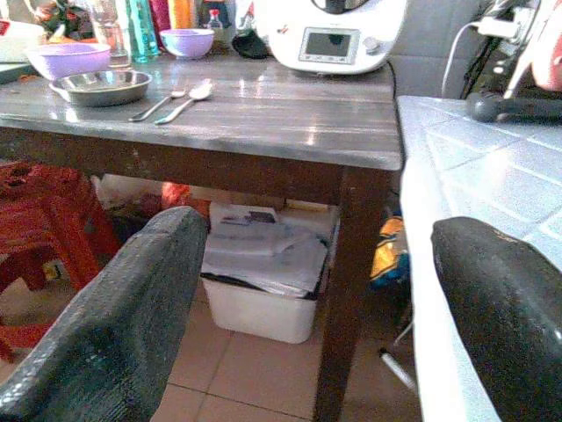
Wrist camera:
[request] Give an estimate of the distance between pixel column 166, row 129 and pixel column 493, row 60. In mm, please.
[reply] Approximately 745mm.
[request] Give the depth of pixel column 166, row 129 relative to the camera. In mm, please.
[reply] Approximately 481mm.
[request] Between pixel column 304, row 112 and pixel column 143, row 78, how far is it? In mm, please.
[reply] Approximately 303mm.
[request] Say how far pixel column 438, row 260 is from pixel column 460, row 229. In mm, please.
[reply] Approximately 12mm.
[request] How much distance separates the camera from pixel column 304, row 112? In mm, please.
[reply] Approximately 550mm.
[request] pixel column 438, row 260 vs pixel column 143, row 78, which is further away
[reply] Pixel column 143, row 78.
